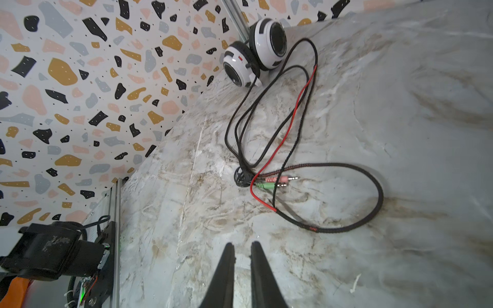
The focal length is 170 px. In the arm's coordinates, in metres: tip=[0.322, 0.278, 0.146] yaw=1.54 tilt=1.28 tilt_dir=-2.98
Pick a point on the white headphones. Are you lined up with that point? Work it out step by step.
White headphones: pixel (253, 53)
Where the gripper would land if lowered vertically: (308, 284)
Offset right in the picture ~ 0.005 m (measured in the arm's xy plane; from this camera angle, the point appears left of the landing spot)
Offset up in the picture ~ 0.388 m
Picture right, in the arm's axes = (cos(yaw), sin(yaw)) = (cos(1.54), sin(1.54)) = (0.031, 1.000)
Picture up, in the arm's axes = (-sin(yaw), cos(yaw)) = (-1.000, 0.031)
Move = offset right * picture right + offset up * picture up = 0.005 * (0.031, 1.000) + 0.388 * (-1.000, 0.031) = (-0.388, 0.017) m
New position = tip + move = (0.322, 0.278) + (-0.388, 0.017) = (-0.066, 0.295) m
Distance to move = sqrt((-0.388)**2 + 0.017**2) = 0.388 m
Lined up (within 0.02 m)? 0.388 >= 0.02, so no
